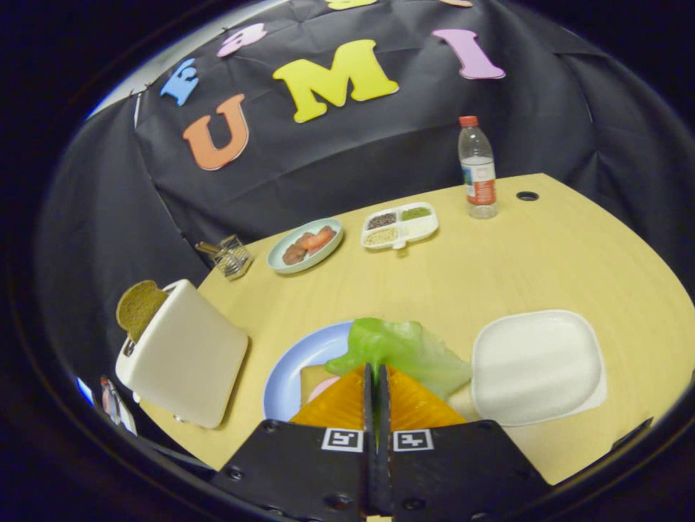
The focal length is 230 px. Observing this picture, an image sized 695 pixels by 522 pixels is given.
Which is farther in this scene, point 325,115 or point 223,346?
point 325,115

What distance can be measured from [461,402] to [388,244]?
1.072ft

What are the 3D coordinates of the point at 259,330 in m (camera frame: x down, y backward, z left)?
(0.138, -0.375, 0.160)

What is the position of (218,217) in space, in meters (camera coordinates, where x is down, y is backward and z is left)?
(-0.214, -0.879, 0.563)

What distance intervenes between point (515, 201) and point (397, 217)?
0.29 meters

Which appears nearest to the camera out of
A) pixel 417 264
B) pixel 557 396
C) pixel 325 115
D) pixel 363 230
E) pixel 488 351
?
pixel 557 396

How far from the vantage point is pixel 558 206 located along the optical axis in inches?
13.35

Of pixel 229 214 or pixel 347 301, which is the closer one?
pixel 347 301

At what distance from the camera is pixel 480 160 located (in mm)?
318

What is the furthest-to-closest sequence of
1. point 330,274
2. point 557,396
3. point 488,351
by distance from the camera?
point 330,274 → point 488,351 → point 557,396

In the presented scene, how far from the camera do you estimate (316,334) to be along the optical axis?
28.5cm

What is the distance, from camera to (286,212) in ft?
2.75

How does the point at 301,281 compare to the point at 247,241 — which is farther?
the point at 247,241

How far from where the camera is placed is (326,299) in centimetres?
38.0

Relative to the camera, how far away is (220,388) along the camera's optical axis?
245mm

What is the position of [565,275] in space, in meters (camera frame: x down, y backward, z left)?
(0.022, -0.211, -0.292)

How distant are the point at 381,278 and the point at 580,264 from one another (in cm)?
32.4

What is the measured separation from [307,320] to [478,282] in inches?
10.31

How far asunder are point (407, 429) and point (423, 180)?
2.524 feet

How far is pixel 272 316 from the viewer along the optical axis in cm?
39.6

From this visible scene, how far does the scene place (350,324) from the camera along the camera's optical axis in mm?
282

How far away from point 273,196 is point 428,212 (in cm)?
58.5

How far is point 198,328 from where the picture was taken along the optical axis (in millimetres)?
263
